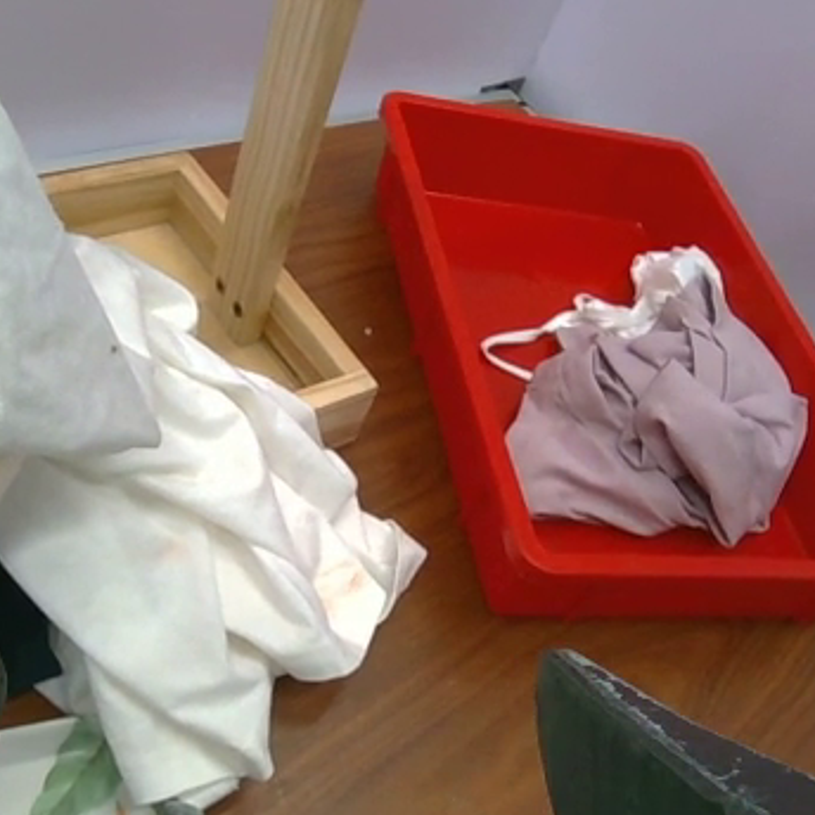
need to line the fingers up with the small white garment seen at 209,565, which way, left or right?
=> Left, judging by the image.
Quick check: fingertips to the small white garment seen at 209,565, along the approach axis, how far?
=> Looks like 7.7 in.
